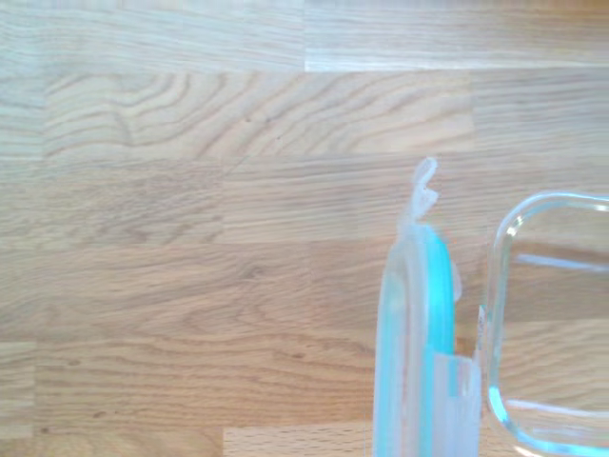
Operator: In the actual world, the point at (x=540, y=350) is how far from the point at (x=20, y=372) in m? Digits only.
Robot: 0.285
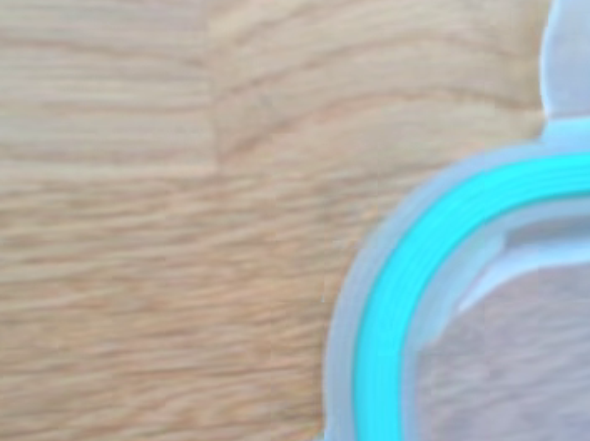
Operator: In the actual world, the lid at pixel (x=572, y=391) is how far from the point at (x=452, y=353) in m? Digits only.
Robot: 0.022
